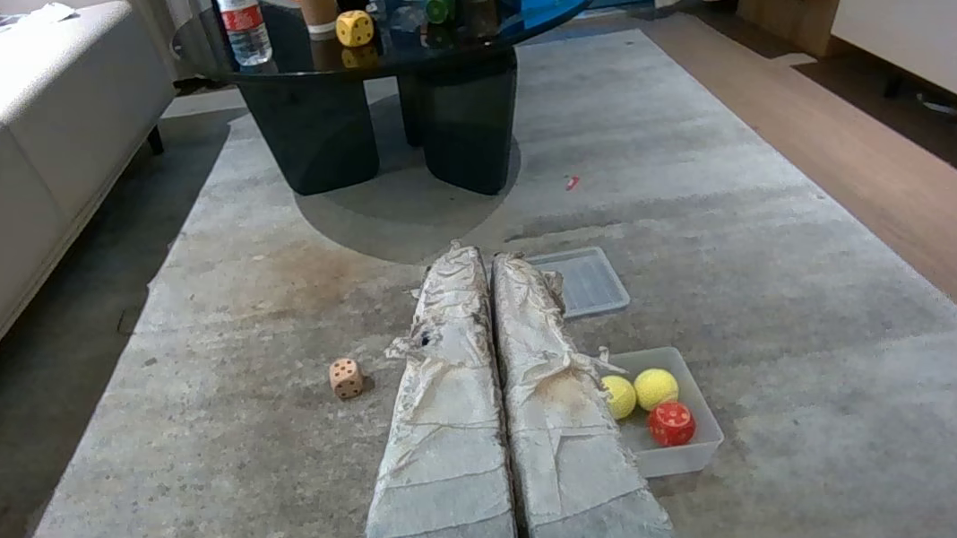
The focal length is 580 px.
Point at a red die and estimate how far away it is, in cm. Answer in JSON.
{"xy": [671, 419], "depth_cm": 81.7}
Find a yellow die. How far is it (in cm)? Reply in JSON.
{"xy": [352, 24], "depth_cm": 102.1}
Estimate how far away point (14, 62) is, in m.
1.292
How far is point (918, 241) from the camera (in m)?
1.126
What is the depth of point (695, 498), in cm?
78.5
